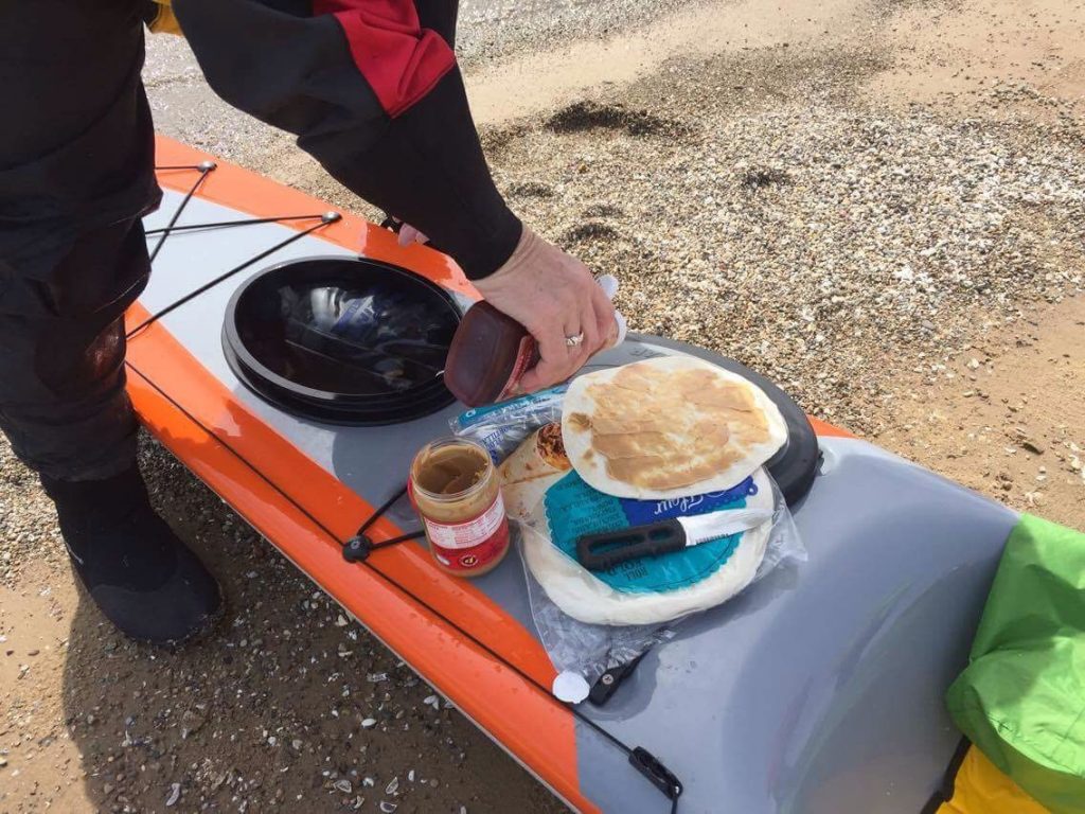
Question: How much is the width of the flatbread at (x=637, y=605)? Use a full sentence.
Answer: The width of the flatbread at (x=637, y=605) is 189 millimeters.

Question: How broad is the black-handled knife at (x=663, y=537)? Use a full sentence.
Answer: The estimated width of the black-handled knife at (x=663, y=537) is 29 millimeters.

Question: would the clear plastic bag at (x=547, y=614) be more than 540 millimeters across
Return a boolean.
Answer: False

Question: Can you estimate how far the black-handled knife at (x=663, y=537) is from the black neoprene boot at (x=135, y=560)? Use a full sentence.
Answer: As the crow flies, the black neoprene boot at (x=135, y=560) to the black-handled knife at (x=663, y=537) is 603 millimeters.

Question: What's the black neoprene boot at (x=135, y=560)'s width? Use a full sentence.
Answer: The width across the black neoprene boot at (x=135, y=560) works out to 112 millimeters.

